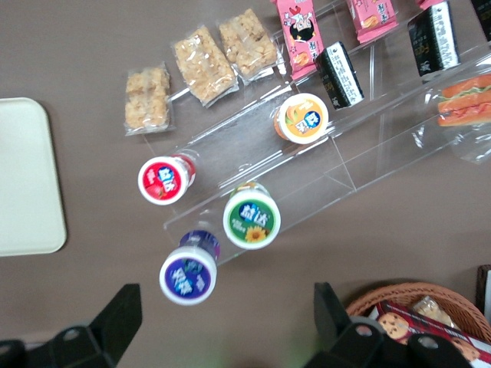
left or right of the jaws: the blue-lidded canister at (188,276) left
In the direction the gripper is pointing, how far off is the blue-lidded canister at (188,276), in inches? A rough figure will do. 5
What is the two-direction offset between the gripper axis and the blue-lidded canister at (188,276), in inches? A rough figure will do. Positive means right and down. [-2, 2]
